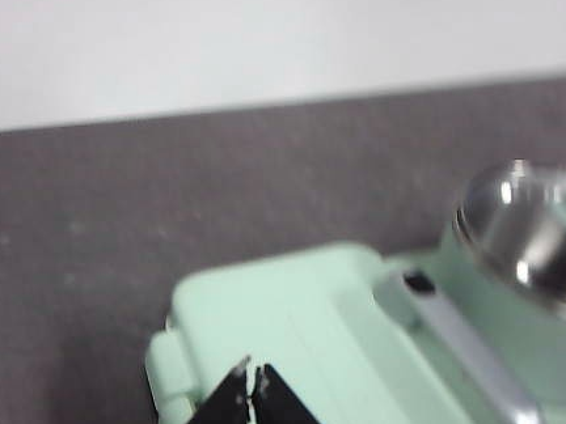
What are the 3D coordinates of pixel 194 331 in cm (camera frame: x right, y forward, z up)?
(-5.7, 37.6, -7.7)

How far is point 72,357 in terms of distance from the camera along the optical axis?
449 mm

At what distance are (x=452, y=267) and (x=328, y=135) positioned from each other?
15.22 inches

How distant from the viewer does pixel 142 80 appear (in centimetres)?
72.0

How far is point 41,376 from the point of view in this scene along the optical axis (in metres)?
0.432

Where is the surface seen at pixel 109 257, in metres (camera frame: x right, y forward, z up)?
(-0.160, 0.540, -0.042)

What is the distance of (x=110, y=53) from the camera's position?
683 mm

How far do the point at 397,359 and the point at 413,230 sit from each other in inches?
10.70

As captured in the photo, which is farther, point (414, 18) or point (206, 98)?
point (414, 18)

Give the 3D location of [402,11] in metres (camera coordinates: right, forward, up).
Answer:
(0.158, 0.818, 0.266)

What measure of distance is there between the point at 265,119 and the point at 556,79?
0.503m

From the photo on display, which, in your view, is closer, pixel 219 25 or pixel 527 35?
pixel 219 25

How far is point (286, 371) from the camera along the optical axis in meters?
0.358

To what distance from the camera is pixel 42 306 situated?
1.590ft

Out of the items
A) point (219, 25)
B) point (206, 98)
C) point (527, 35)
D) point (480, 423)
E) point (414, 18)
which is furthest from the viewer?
point (527, 35)

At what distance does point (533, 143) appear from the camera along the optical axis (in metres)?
0.808

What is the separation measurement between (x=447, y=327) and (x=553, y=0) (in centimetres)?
73.6

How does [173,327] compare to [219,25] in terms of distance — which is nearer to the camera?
[173,327]

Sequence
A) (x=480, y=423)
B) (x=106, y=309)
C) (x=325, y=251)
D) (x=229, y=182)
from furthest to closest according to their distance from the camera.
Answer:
1. (x=229, y=182)
2. (x=106, y=309)
3. (x=325, y=251)
4. (x=480, y=423)

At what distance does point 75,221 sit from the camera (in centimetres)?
57.2

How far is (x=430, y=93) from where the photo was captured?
88.9 centimetres

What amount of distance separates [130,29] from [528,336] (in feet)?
1.730

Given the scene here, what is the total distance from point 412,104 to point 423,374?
559 millimetres
